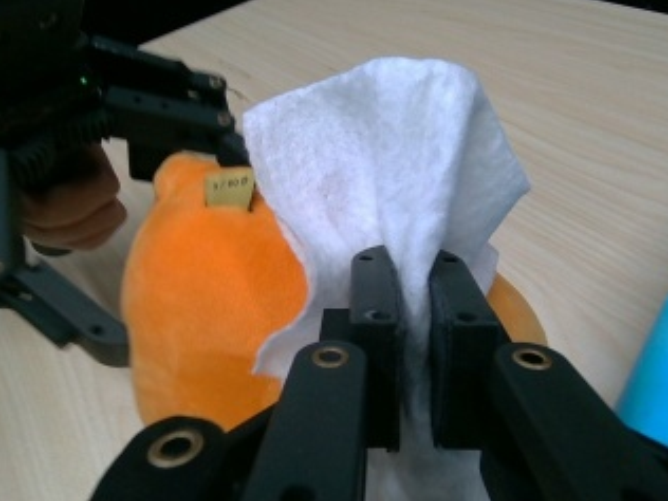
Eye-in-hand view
How far are the plush at (201, 303) and the wipe at (375, 163) from each other?
5.2 centimeters.
Depth of the spot at pixel (17, 176) from the viewer?
16.6 centimeters.
Assess if the spot at pixel (559, 349) is at a larger distance from the camera than the plush at (201, 303). (yes/no)
Yes.
depth of the wipe at (375, 163)
10.6 centimeters.
